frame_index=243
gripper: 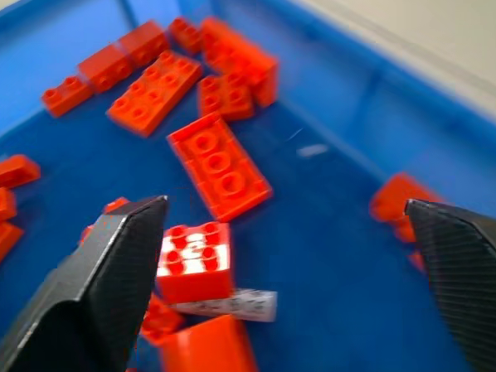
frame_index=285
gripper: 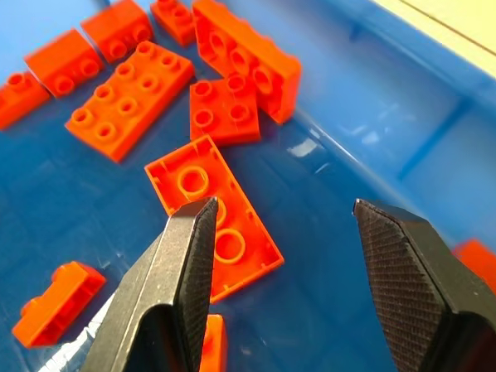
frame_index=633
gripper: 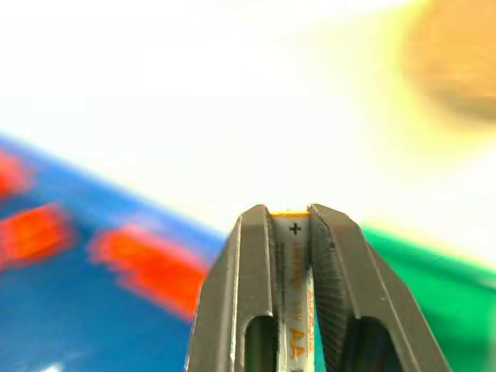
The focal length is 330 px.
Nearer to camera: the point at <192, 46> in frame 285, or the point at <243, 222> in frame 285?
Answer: the point at <243, 222> in frame 285
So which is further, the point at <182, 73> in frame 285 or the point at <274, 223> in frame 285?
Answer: the point at <182, 73> in frame 285
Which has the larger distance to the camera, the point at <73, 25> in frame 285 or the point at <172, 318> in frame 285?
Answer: the point at <73, 25> in frame 285
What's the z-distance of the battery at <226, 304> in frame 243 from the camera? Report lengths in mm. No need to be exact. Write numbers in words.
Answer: one hundred forty-three millimetres
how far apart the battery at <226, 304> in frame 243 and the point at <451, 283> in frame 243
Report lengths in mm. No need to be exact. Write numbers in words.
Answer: ninety-one millimetres
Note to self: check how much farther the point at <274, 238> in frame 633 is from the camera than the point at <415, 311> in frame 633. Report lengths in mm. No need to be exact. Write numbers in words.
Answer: thirty millimetres
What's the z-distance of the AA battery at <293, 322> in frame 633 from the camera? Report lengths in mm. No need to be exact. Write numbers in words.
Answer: ninety-eight millimetres
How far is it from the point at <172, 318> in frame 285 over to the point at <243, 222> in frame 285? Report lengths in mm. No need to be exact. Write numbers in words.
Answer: seventy-five millimetres
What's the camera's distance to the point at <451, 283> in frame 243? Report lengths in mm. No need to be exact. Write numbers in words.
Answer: seventy-nine millimetres
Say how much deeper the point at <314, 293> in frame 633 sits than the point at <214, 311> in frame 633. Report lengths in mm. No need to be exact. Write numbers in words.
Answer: twenty-five millimetres
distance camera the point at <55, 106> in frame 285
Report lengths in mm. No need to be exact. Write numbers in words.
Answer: one hundred seventy-six millimetres
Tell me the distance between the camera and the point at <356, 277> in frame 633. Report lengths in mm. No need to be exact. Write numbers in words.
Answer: sixty-three millimetres
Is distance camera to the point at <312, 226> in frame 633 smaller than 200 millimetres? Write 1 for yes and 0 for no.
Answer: 1
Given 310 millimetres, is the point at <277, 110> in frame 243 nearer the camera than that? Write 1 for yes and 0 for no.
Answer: 1
